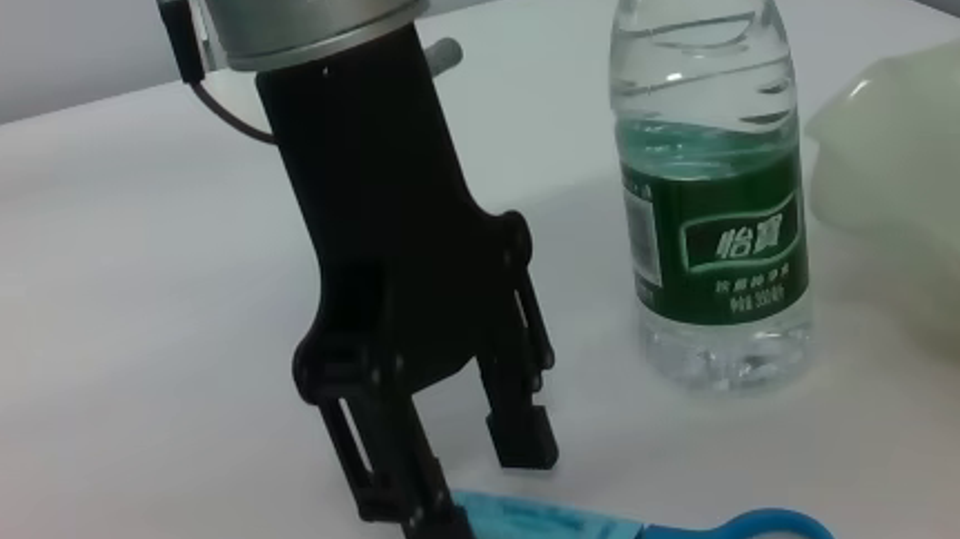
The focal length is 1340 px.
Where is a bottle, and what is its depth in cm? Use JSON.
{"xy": [704, 76], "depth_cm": 41.6}
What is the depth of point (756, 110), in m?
0.42
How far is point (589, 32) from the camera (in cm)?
81.9
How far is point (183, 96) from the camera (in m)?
0.81
